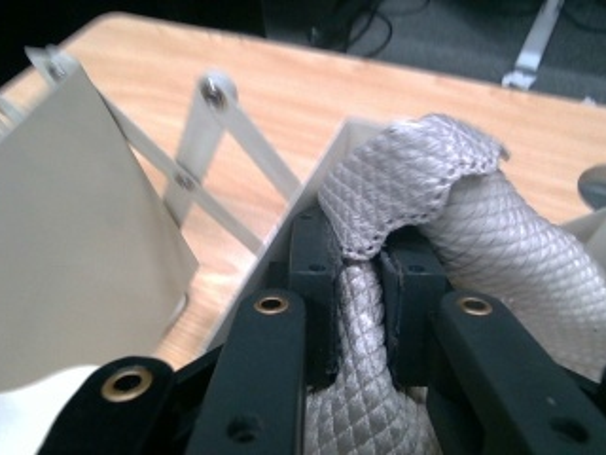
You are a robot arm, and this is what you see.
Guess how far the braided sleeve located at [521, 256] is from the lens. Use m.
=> around 0.093 m
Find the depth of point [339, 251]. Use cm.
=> around 9.1 cm
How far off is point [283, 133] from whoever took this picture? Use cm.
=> around 32.3 cm
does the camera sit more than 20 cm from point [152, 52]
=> yes
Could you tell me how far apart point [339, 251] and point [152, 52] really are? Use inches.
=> around 15.7 in
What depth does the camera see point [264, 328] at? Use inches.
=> around 2.6 in
